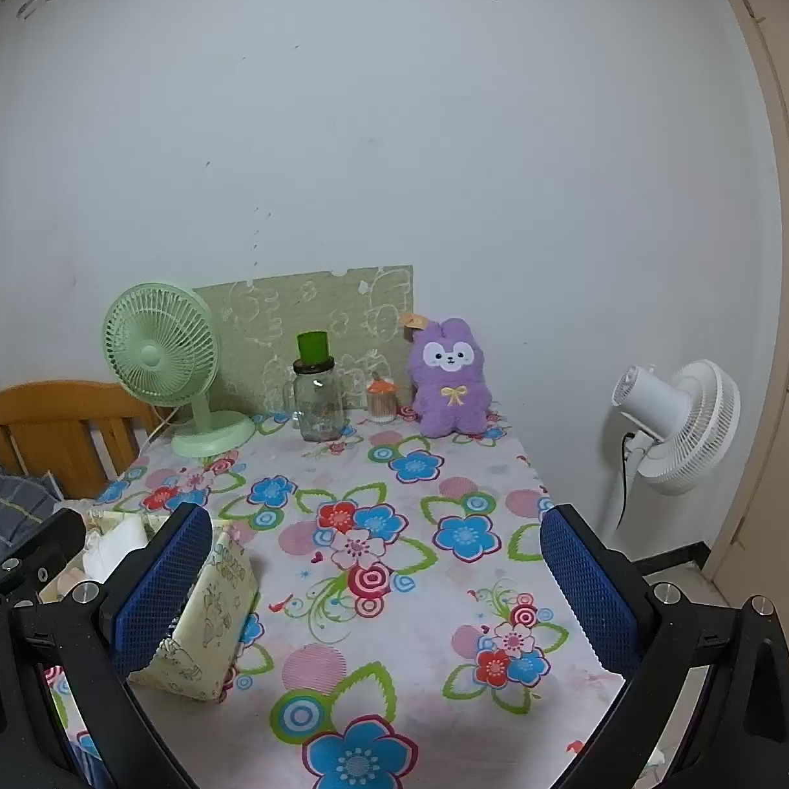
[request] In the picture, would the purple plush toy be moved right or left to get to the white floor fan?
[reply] Right.
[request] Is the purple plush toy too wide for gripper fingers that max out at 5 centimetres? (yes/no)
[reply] Yes.
